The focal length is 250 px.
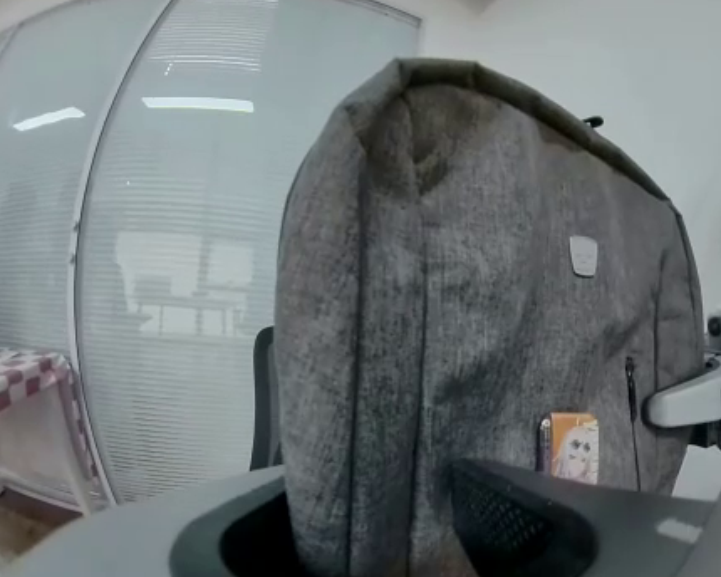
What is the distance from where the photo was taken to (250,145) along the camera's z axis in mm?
794

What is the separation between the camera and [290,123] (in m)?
0.829

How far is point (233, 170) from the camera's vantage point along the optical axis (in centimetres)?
76.7

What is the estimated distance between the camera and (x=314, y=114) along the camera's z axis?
0.850 meters

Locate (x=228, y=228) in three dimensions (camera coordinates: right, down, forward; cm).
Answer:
(-39.7, -19.0, 74.6)

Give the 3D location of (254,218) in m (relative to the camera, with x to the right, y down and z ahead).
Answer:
(-0.326, -0.220, 0.770)

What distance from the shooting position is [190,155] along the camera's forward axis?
74.2 centimetres

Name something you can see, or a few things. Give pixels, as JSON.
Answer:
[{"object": "backpack", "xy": [470, 317]}]

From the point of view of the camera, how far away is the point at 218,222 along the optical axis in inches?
29.10

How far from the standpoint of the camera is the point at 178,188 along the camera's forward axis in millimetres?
728

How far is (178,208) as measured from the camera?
2.335 feet
